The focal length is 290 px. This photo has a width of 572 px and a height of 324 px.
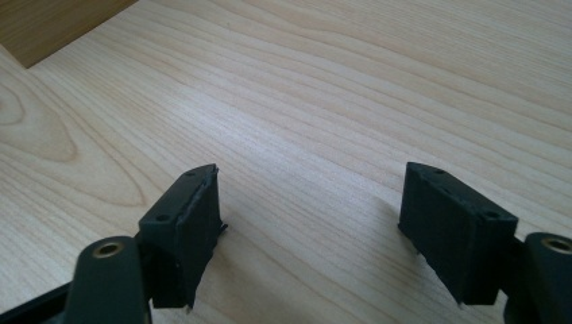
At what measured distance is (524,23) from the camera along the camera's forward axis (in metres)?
0.161

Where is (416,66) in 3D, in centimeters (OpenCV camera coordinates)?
(6.6, -4.8, 14.7)

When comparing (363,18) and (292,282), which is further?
(363,18)

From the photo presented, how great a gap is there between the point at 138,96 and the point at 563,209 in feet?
0.595

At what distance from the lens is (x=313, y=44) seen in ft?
0.511

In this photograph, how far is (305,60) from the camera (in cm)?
14.9

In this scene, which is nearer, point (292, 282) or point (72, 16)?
point (292, 282)

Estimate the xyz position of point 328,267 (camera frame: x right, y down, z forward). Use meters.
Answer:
(0.014, 0.035, 0.098)

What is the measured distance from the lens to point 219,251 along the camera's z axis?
10.1 cm

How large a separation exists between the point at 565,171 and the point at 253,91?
0.134 metres

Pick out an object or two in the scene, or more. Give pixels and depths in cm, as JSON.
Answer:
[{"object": "box", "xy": [47, 21], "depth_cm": 14.4}]

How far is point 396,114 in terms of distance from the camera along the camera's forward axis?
13.1 centimetres

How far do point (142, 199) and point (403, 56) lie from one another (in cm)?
14.0

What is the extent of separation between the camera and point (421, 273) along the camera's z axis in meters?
0.097

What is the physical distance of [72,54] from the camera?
152 mm

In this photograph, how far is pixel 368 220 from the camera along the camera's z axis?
106 mm

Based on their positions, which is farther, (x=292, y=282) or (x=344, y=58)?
(x=344, y=58)

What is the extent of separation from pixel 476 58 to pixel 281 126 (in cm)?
10.9
